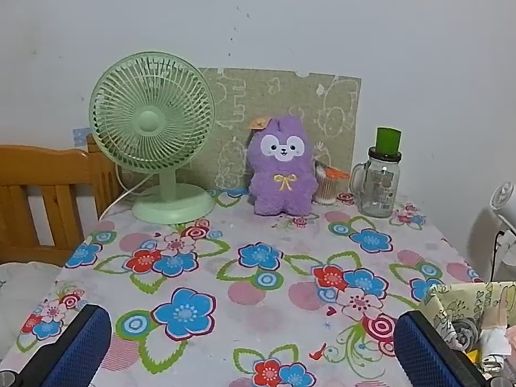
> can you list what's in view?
there's a green fan, a purple plush toy, a glass jar mug with a green top, a brush-like thing with an orange top, a box of odds and ends, and a wooden chair or headboard around a table with a floral cloth.
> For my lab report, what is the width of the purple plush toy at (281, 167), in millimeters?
131
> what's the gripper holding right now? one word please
nothing
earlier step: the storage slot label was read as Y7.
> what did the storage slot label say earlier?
it said Y7
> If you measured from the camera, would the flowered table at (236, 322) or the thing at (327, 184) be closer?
flowered table
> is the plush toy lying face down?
no, it's sitting upright and facing the camera.
